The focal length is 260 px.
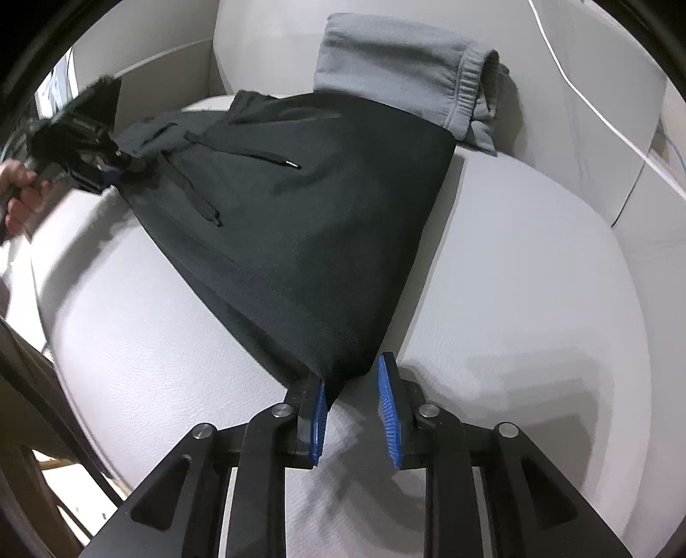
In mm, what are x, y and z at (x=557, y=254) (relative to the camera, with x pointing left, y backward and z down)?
(-217, -205, -38)

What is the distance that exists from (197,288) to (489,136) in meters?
0.418

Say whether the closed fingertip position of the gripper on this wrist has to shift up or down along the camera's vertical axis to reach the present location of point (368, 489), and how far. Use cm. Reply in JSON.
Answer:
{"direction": "down", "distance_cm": 6.0}

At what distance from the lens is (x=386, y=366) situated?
0.105 m

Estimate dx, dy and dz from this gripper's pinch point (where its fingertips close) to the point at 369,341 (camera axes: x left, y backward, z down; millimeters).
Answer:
(-9, 5, -12)

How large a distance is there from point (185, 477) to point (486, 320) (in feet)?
0.574

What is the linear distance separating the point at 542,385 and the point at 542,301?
0.229 ft

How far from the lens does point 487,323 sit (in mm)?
153

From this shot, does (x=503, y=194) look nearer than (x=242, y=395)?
No

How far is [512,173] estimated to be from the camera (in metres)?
0.288

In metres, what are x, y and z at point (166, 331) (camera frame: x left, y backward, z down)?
(0.117, -0.140, 0.026)

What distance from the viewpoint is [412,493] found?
101mm

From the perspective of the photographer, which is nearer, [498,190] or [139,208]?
[139,208]

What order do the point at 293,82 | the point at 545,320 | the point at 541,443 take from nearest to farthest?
the point at 541,443
the point at 545,320
the point at 293,82

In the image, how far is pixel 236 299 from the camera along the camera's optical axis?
127mm

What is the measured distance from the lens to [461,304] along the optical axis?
0.161m

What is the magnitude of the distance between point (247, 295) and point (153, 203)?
15.6 cm

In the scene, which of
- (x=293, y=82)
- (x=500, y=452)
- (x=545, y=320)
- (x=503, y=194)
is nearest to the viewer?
(x=500, y=452)

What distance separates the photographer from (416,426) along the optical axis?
0.239ft

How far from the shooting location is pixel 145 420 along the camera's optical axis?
10.9cm

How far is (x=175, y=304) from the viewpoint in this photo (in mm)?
150

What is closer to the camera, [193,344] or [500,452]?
[500,452]

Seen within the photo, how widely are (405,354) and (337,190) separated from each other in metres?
0.109

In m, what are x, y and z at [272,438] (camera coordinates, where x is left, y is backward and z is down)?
(0.021, -0.063, 0.041)

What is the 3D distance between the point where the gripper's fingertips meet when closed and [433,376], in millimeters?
48

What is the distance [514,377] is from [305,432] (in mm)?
133

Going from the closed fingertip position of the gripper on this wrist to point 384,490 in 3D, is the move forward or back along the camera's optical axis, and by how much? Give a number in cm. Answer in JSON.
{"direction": "back", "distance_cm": 2.8}
